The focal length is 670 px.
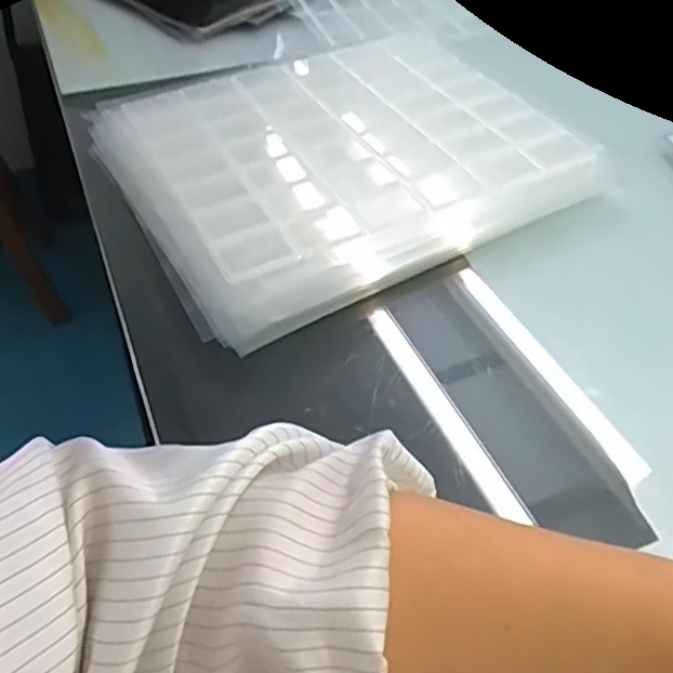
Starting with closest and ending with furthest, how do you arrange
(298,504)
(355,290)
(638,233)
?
(298,504), (355,290), (638,233)

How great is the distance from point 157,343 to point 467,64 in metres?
0.342

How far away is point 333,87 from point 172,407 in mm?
280

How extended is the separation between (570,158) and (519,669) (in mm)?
332

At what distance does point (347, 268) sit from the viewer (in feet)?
1.178

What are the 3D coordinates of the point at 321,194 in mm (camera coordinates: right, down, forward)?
(-9, -83, 390)

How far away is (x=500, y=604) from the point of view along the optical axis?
183 mm

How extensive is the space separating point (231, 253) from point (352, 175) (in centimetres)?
10.0

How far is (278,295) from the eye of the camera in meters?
0.342

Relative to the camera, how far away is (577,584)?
0.179 metres

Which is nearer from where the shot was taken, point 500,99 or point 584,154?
point 584,154

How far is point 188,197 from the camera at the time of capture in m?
0.390

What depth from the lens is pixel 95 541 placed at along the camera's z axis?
0.202 m

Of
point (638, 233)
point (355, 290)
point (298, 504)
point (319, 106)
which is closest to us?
point (298, 504)

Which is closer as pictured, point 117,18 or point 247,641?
point 247,641

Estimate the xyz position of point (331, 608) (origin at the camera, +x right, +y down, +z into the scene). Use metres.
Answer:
(-0.001, 0.072, 0.176)

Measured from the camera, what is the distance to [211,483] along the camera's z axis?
19.7cm

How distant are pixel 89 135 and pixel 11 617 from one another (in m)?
0.373

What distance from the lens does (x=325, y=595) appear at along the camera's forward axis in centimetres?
17.8

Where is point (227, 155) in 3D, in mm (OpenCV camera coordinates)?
(-70, -116, 426)

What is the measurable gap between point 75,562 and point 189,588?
3.4cm

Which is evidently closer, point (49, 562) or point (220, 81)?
point (49, 562)

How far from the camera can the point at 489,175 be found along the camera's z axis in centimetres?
41.4
